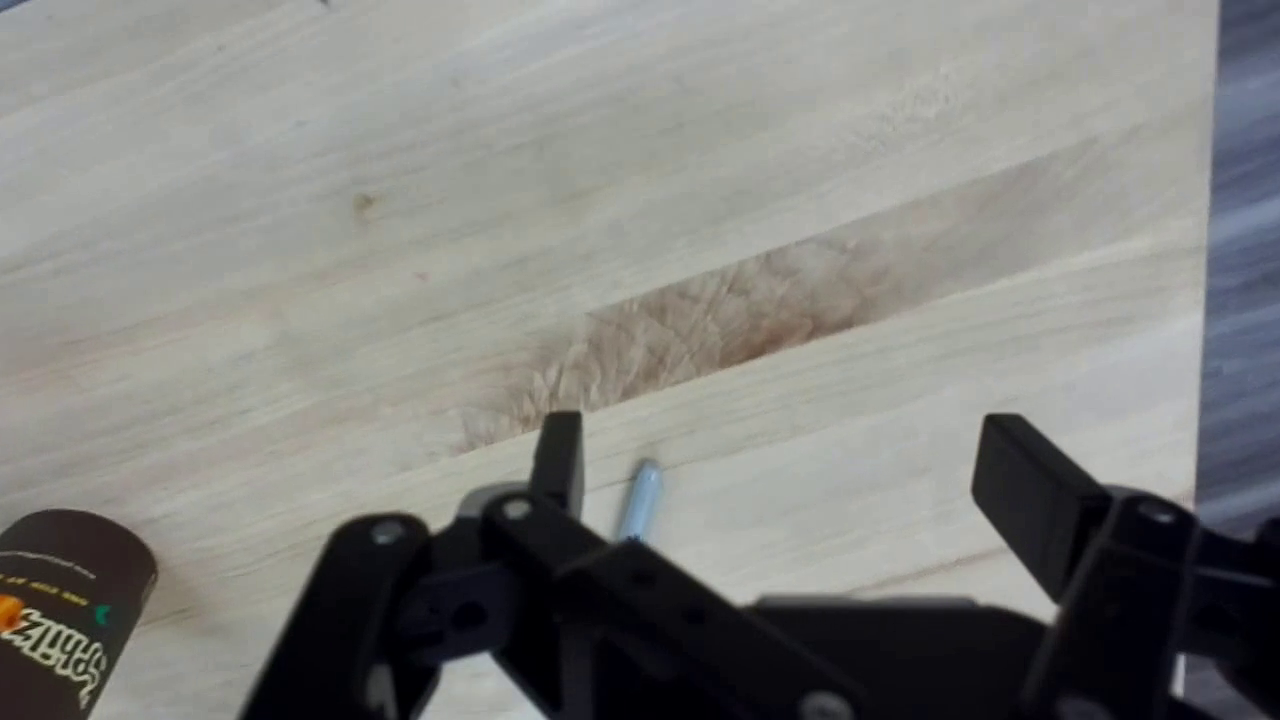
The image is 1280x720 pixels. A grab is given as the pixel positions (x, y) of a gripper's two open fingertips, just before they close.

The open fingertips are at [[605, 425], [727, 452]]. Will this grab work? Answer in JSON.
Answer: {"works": false, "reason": "misses"}

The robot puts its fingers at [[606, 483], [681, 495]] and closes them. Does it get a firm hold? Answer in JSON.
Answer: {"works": true}

